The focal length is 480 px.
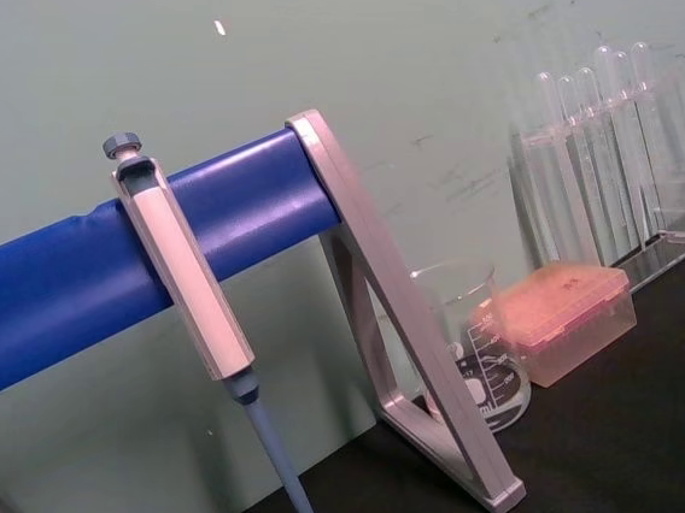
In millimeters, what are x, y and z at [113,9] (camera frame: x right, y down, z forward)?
(-197, -213, 404)

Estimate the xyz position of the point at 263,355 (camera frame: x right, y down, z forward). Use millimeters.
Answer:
(-79, 100, 481)

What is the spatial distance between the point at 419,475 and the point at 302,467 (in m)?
0.133

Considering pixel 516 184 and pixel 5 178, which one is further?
pixel 516 184

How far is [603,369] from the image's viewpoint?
0.465 meters

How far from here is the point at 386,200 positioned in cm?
51.7

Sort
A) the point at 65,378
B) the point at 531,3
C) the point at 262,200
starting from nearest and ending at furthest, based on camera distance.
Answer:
the point at 262,200 < the point at 65,378 < the point at 531,3

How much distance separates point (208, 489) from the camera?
18.48 inches

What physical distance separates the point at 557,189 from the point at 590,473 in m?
0.342

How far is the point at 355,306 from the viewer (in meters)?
0.435

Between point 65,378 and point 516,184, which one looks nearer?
point 65,378

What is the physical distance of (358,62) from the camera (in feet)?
1.611

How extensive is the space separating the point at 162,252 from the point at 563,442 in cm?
36.3

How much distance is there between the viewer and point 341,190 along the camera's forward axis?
30.7 cm

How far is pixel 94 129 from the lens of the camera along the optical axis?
41.0cm

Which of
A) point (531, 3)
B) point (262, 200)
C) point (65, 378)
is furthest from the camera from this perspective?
point (531, 3)

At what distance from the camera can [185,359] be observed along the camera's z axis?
0.447m

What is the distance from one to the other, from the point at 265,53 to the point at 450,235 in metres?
0.282

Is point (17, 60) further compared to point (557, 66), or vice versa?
point (557, 66)

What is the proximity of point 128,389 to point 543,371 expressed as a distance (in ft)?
1.288

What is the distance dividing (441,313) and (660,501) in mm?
206

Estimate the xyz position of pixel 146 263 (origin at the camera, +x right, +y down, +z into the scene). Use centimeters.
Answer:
(-10.5, 0.4, 25.7)

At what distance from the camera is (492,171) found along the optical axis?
567mm
